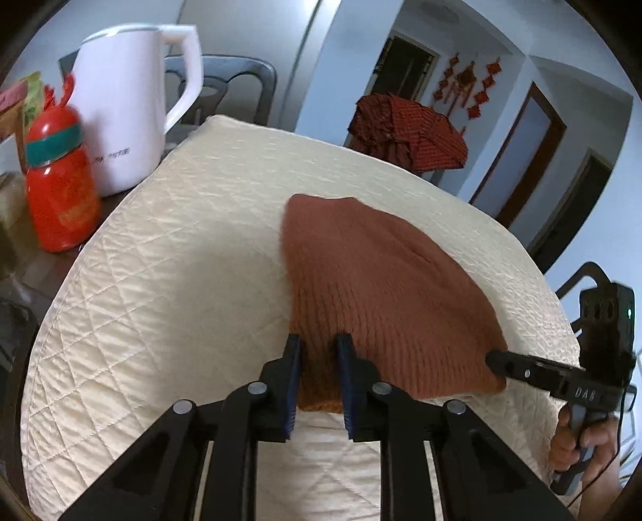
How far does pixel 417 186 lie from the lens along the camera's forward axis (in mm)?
465

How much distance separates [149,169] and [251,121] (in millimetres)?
438

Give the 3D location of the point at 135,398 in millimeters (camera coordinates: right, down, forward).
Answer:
(-94, 64, 93)

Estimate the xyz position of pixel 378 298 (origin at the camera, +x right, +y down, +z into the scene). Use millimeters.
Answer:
(44, 16, 166)

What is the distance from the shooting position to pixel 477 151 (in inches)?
68.61

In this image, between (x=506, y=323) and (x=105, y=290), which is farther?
(x=506, y=323)

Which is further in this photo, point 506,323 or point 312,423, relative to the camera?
point 506,323

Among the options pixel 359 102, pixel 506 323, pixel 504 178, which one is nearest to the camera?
pixel 506 323

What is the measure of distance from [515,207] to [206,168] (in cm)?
349.8

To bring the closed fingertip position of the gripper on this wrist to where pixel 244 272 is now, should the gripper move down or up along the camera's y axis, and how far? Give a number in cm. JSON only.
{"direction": "up", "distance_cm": 3.7}

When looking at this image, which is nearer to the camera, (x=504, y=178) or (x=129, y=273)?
(x=129, y=273)

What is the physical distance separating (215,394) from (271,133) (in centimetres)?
46.9

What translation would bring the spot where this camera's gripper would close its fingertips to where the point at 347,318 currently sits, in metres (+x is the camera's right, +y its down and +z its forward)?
(0.020, -0.009, 0.016)

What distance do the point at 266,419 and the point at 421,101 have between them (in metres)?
3.760

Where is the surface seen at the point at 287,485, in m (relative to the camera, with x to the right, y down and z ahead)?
(-0.013, 0.102, 0.089)

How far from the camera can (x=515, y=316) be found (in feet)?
0.837

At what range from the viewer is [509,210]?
2430mm

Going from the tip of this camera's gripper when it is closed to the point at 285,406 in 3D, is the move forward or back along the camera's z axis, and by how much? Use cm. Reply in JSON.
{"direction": "back", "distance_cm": 5.8}

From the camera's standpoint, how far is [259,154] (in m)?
0.338

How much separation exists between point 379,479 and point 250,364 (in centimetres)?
10.0

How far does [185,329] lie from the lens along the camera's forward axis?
0.131 meters

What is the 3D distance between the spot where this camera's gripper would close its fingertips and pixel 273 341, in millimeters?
29

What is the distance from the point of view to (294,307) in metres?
0.152

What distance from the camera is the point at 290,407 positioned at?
77mm

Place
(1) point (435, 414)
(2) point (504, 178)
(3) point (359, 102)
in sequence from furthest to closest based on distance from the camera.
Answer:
(2) point (504, 178)
(3) point (359, 102)
(1) point (435, 414)

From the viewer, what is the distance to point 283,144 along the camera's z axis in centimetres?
39.8

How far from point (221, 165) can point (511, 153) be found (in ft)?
10.396
